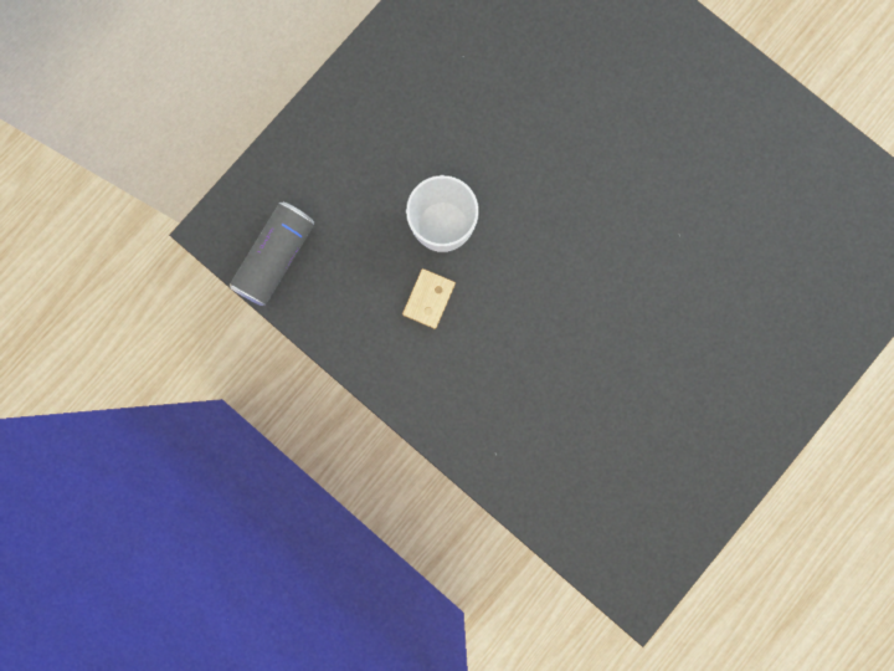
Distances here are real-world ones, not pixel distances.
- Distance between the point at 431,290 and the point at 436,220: 99mm
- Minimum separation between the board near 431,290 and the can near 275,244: 158mm
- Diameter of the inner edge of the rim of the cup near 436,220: 84mm
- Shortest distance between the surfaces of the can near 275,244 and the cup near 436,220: 132mm
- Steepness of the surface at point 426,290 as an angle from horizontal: 0°
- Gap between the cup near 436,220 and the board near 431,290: 29mm
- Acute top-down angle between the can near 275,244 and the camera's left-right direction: 60°
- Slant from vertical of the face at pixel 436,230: 90°
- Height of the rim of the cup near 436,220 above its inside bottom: 76mm
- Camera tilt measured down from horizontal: 86°
